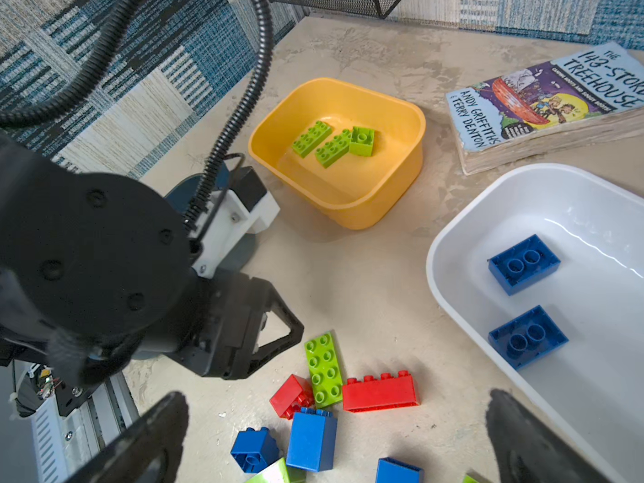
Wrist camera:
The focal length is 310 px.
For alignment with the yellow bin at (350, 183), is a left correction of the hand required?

No

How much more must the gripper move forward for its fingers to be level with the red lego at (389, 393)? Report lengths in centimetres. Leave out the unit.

12

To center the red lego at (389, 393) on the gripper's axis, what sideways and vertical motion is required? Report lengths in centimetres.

4 to the right and 14 down

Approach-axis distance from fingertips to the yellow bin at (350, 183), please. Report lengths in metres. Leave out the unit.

0.37

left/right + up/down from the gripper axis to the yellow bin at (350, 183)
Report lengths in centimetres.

1 to the right and 4 down

